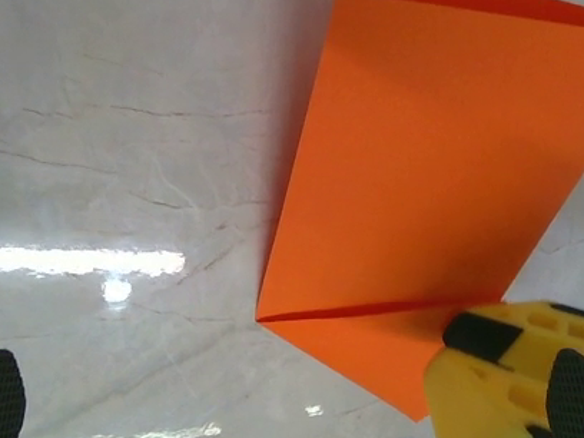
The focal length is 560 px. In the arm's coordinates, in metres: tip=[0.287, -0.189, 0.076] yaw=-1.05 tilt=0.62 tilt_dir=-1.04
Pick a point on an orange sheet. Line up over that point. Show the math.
Orange sheet: at (468, 96)
Spot straight below the gripper: (139, 226)
Offset right in the picture ≈ 0.079 m
Offset up in the picture ≈ 0.025 m
Picture right, in the arm's axes = (cos(yaw), sin(yaw)) = (cos(-1.05), sin(-1.05)) = (0.498, -0.867)
Picture up, in the arm's axes = (-sin(yaw), cos(yaw)) = (0.867, 0.498)
Move = offset right * picture right + offset up * picture up = 0.079 * (0.498, -0.867) + 0.025 * (0.867, 0.498) = (0.061, -0.056) m
Target = tip + move = (0.287, -0.189) + (0.061, -0.056) = (0.348, -0.245) m
Distance to move = sqrt(0.061^2 + (-0.056)^2) = 0.083 m
Lined up to begin with (within 0.02 m)? 0.083 >= 0.02, so no
